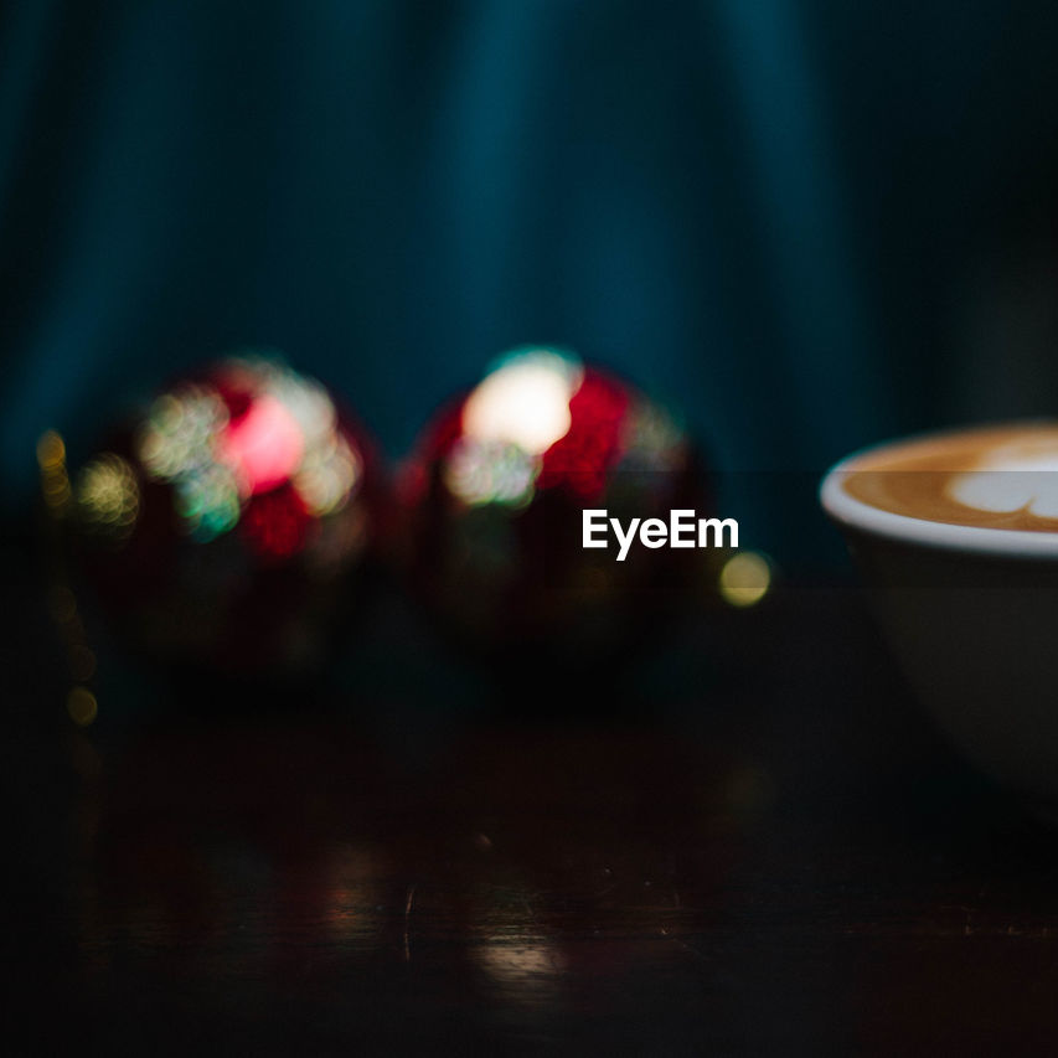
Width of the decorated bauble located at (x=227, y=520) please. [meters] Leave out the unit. 0.067
